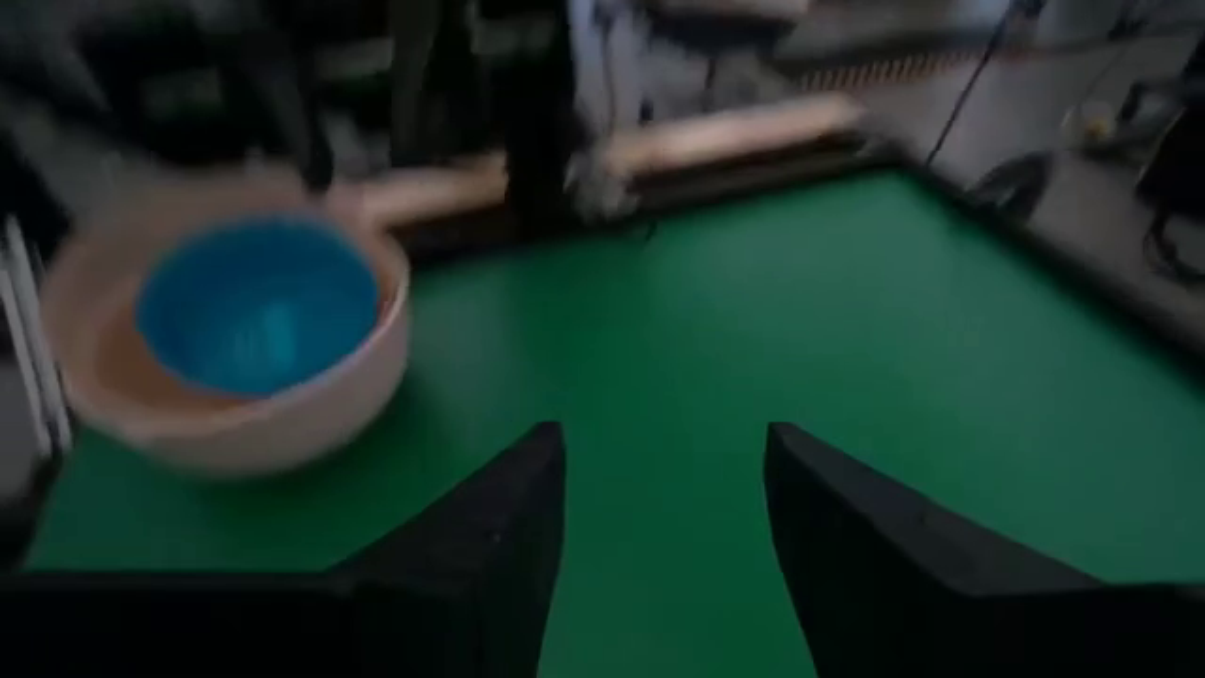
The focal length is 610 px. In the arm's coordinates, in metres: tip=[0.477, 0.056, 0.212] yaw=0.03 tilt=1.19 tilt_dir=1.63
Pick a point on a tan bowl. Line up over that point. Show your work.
Tan bowl: at (224, 424)
Where the gripper would land: below the picture
Gap right in the picture ≈ -0.205 m
Gap up in the picture ≈ 0.120 m
Picture right, in the arm's axes = (cos(yaw), sin(yaw)) = (cos(0.03), sin(0.03)) = (1.000, 0.030)
Picture up, in the arm's axes = (-sin(yaw), cos(yaw)) = (-0.030, 1.000)
Move = gap right × picture right + gap up × picture up = -0.205 × (1.000, 0.030) + 0.120 × (-0.030, 1.000) = (-0.209, 0.114) m
New position = tip + move = (0.477, 0.056) + (-0.209, 0.114) = (0.268, 0.170) m
Length of the move = √((-0.209)² + 0.114²) = 0.238 m
Lined up to begin with (within 0.02 m)? 0.238 ≥ 0.02, so no
